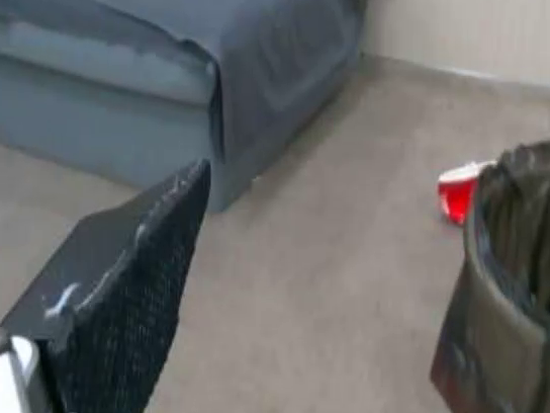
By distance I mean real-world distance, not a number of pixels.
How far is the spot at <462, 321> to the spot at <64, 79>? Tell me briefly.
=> ~81.2 centimetres
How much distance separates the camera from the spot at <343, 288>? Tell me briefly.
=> 79.7 centimetres, roughly.
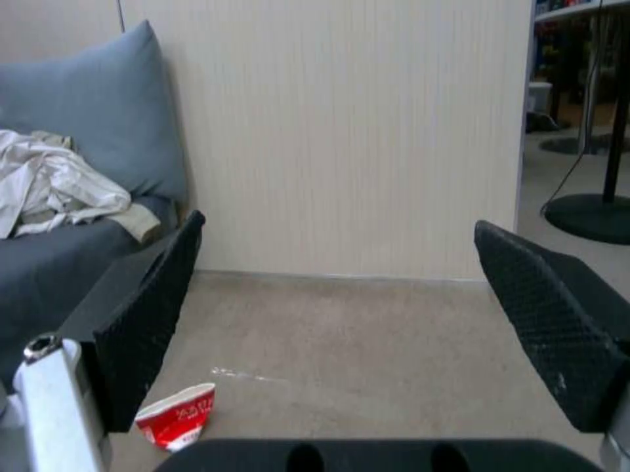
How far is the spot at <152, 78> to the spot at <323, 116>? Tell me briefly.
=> ~56.1 centimetres
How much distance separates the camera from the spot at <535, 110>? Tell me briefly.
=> 298.6 centimetres, roughly.
